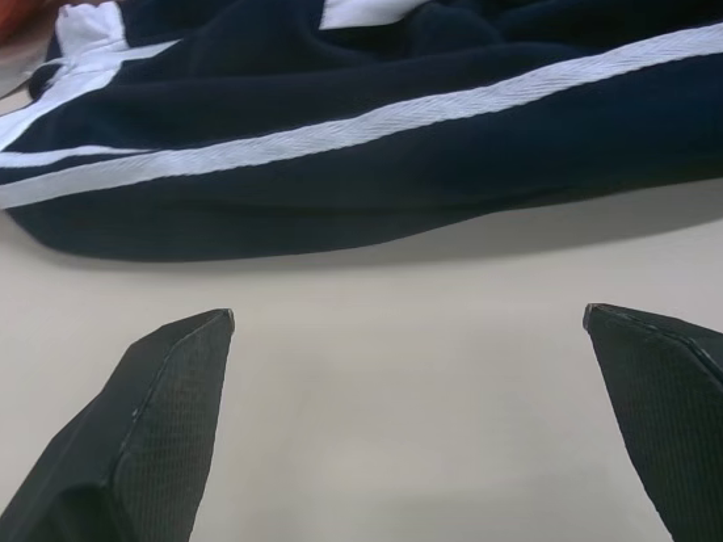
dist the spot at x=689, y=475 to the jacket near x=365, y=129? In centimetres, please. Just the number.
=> 12.5
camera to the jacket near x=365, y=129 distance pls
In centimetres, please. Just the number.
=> 16.2
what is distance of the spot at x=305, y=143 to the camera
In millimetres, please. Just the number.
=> 167
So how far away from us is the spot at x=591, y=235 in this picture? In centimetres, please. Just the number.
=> 17.3
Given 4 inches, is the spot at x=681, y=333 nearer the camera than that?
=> yes
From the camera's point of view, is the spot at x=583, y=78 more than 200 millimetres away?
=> no
